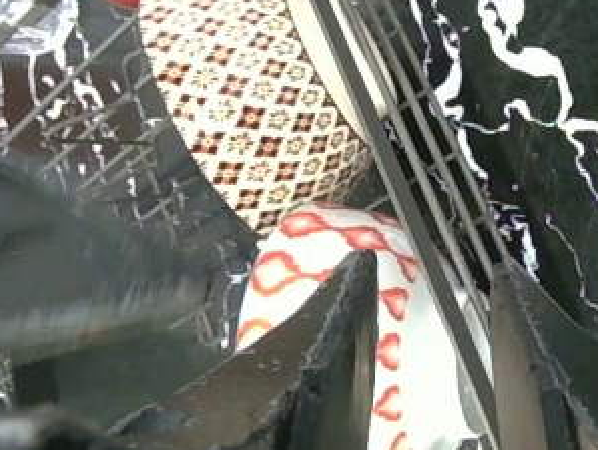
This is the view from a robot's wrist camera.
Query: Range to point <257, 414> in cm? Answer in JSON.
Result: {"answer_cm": 8.0}
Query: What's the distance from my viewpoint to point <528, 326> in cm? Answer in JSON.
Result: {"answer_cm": 10.3}
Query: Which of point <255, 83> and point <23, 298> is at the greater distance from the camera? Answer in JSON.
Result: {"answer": "point <255, 83>"}
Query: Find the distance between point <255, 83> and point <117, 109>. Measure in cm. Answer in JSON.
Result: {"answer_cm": 25.5}
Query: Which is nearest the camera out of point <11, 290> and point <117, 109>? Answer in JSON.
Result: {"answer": "point <11, 290>"}
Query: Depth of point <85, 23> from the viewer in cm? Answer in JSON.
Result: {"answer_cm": 51.8}
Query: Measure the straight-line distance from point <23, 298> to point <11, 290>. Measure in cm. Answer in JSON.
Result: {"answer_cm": 0.3}
